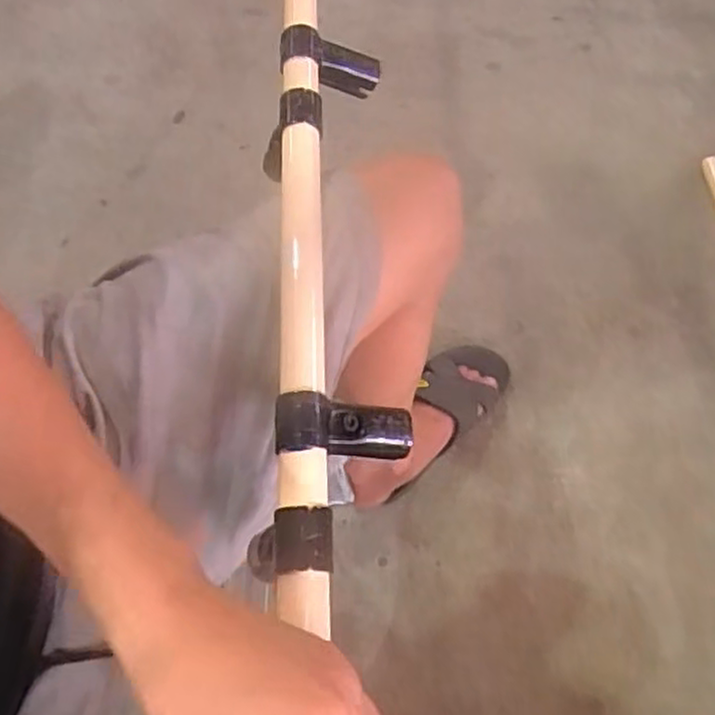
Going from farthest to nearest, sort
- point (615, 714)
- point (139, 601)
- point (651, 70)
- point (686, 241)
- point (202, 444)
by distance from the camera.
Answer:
point (651, 70) → point (686, 241) → point (615, 714) → point (202, 444) → point (139, 601)

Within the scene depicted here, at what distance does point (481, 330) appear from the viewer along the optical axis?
98.8 cm

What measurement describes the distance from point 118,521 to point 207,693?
0.269 feet

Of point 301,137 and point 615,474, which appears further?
point 615,474

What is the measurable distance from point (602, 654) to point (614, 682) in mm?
28

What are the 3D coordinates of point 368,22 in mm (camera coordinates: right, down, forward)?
(18, -601, 1192)

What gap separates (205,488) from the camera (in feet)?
1.476

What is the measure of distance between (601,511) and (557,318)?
25.1 cm

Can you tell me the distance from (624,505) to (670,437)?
11.2 cm

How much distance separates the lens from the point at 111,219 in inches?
42.58

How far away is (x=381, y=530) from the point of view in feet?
2.977

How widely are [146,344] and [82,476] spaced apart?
127 millimetres

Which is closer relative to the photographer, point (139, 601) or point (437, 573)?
point (139, 601)

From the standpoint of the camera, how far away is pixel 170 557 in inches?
13.49

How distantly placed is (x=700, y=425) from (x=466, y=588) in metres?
0.367

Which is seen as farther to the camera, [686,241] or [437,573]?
[686,241]

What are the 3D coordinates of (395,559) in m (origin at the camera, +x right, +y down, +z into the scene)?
(0.042, 0.228, 0.897)

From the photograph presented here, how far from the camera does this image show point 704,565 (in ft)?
2.957

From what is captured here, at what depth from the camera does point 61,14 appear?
1.219 meters

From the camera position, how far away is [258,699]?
0.307 meters

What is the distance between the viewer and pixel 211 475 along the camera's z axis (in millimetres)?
451

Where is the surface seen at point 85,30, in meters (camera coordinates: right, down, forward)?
(-0.511, -0.614, 1.232)

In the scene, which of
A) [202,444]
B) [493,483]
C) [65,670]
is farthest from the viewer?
[493,483]
